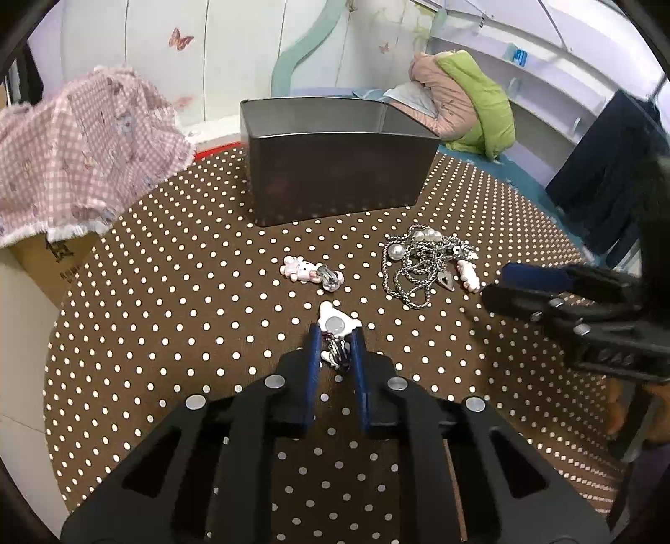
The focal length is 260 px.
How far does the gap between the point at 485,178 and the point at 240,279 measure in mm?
334

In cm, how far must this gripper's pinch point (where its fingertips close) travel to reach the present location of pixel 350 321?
1.1

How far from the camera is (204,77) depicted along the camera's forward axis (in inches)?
34.51

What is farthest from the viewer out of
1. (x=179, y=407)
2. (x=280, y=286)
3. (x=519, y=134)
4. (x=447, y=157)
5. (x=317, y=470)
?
(x=519, y=134)

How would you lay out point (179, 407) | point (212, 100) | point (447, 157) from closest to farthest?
point (179, 407), point (447, 157), point (212, 100)

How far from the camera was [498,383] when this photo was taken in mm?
123

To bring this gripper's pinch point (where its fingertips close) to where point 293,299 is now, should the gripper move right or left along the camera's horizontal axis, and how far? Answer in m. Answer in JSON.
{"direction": "left", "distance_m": 0.023}

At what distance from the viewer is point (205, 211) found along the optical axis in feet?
0.58

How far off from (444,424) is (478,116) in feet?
4.43

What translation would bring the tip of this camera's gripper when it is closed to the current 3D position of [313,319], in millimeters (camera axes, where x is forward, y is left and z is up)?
(6, 12, 8)

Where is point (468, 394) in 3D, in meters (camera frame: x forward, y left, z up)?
(0.118, -0.075, -0.070)

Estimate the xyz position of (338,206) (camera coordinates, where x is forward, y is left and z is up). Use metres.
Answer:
(0.188, -0.002, 0.047)

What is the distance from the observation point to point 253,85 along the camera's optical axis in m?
1.06

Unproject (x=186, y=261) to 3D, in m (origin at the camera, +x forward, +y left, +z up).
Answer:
(0.147, 0.097, 0.005)

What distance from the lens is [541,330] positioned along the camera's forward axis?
15.1 cm

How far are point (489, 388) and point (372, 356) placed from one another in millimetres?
88

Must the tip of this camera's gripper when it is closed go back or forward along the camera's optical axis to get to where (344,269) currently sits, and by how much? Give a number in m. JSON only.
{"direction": "forward", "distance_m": 0.032}

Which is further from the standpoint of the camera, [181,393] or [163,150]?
[163,150]

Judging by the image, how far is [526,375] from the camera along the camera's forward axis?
12.6cm

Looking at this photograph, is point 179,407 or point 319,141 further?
point 319,141

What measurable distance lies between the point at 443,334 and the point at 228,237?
152 mm

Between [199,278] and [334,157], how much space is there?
0.11 meters

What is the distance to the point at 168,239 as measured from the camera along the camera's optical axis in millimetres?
156

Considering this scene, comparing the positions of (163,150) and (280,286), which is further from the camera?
(163,150)

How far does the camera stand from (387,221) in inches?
7.80

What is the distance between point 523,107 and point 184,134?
1793mm

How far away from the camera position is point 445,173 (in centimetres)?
27.8
